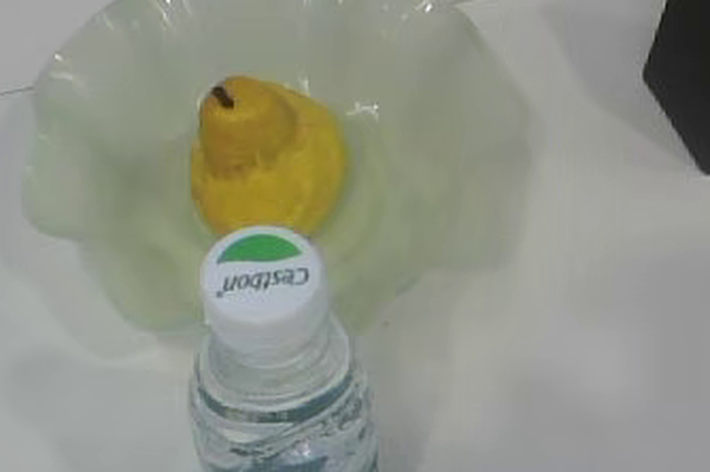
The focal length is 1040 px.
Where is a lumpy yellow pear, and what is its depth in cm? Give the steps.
Pixel: (268, 156)
Endpoints: (192, 155), (345, 155)
Span in pixels = 345 - 192 = 153 px
Physical span ≈ 6.6 cm
Distance from the camera = focal length × physical span / span in pixels = 1040 × 6.6 / 153 = 44.9 cm
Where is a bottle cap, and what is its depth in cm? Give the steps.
Pixel: (264, 290)
Endpoints: (255, 229), (273, 351)
Span in pixels = √((273 - 255)² + (351 - 229)²) = 123 px
Physical span ≈ 3.2 cm
Distance from the camera = focal length × physical span / span in pixels = 1040 × 3.2 / 123 = 27.1 cm
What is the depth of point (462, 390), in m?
0.447
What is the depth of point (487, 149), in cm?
46.0
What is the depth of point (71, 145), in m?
0.460
